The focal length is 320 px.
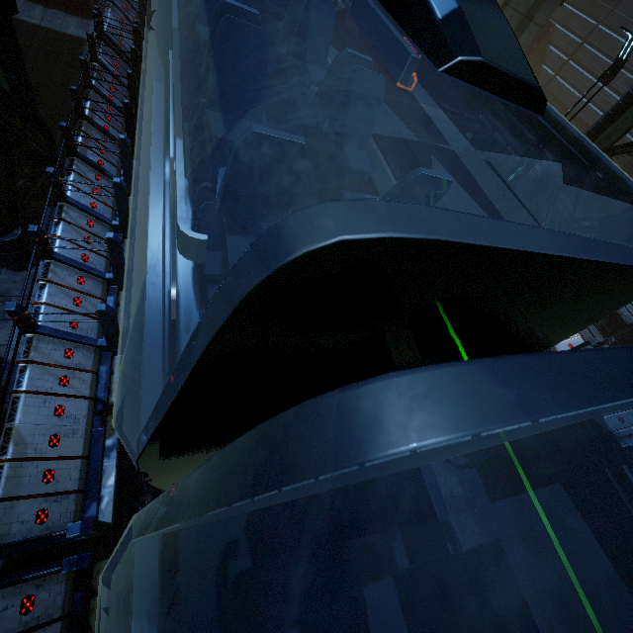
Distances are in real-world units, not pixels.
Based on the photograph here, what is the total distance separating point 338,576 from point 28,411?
3785 millimetres

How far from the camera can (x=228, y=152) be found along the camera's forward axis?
314 cm

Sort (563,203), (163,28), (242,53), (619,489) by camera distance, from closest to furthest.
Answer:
1. (242,53)
2. (619,489)
3. (163,28)
4. (563,203)

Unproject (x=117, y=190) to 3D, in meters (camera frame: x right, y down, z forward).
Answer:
(-3.20, -2.03, 5.09)

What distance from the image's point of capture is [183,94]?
688cm

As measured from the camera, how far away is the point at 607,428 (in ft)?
25.3

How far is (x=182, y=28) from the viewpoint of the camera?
243 inches

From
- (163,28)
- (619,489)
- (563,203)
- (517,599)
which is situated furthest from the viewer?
(563,203)

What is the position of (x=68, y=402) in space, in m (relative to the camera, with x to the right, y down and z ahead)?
(-3.05, 1.05, 3.90)

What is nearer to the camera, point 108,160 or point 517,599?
point 517,599

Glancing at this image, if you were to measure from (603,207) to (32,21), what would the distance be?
27804 millimetres

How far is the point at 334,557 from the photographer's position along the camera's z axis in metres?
3.26

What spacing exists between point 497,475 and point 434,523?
5.56m

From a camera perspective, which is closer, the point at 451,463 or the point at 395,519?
the point at 395,519

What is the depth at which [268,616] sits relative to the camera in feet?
9.30

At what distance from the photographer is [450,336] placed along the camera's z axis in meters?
1.45

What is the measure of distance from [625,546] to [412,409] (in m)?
7.39

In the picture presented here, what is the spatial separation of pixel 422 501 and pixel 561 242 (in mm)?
3130

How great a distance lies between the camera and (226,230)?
259cm

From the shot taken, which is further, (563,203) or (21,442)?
(563,203)

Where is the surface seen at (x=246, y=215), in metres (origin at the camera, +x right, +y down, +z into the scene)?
(-0.51, -0.75, 2.33)

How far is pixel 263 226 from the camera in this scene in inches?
113

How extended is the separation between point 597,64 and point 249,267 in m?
29.9
